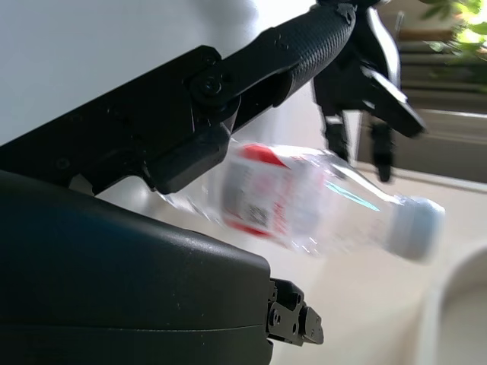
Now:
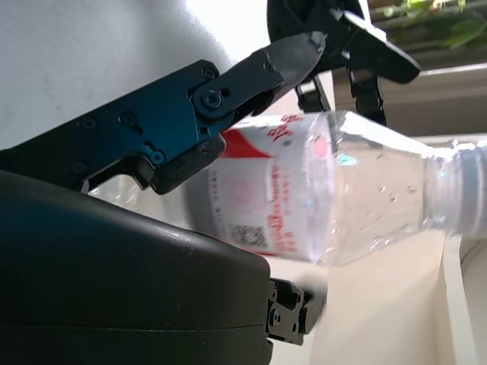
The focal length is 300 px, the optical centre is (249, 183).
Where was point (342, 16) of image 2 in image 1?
[370, 75]
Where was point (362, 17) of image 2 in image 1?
[386, 77]
